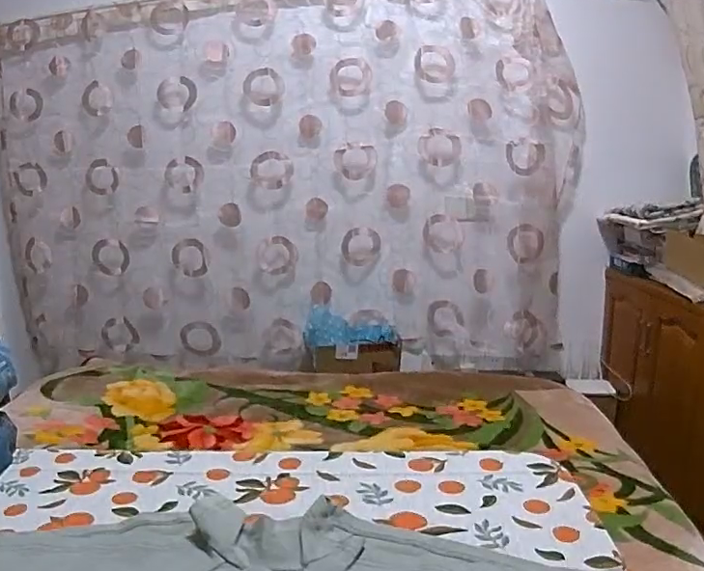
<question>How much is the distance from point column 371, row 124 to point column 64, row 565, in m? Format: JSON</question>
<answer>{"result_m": 2.082}</answer>
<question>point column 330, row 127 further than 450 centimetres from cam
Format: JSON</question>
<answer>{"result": false}</answer>
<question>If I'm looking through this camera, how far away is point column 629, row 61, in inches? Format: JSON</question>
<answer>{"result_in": 84.6}</answer>
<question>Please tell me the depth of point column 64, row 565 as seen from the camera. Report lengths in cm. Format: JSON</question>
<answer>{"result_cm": 27.7}</answer>
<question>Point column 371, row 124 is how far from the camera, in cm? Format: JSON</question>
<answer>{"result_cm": 220.2}</answer>
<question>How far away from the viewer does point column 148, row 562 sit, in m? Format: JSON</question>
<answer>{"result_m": 0.283}</answer>
